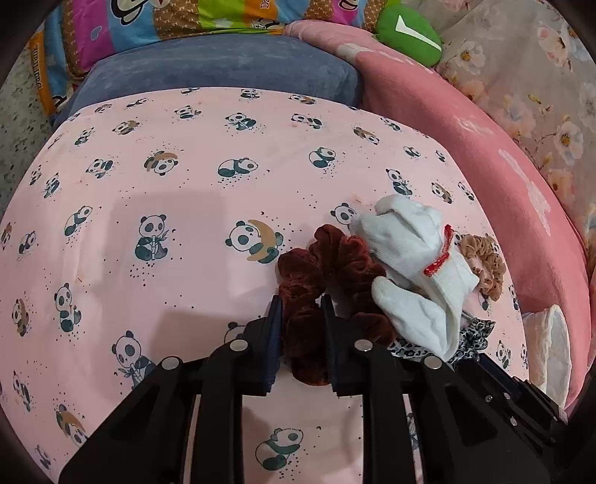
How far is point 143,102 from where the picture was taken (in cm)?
20.4

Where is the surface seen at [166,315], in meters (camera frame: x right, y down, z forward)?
(-0.078, 0.041, 0.110)

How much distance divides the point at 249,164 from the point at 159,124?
0.414ft

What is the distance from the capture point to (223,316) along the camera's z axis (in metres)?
0.119

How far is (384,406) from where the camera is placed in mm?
49

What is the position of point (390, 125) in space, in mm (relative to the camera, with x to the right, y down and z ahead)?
(132, -178, 295)

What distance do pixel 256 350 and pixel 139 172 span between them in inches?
6.84

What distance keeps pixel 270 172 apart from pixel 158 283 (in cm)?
12.0

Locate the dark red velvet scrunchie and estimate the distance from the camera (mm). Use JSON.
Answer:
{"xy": [328, 276], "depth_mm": 127}

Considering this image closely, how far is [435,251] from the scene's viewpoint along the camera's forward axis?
0.383 ft

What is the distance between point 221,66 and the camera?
320 millimetres

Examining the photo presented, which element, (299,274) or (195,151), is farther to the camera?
(195,151)

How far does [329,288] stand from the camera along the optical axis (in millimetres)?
129

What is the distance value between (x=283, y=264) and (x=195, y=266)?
0.055 metres

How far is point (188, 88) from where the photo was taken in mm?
234

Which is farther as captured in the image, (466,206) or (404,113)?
(404,113)

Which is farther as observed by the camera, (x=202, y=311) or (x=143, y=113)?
(x=143, y=113)

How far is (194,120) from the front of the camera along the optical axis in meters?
0.196
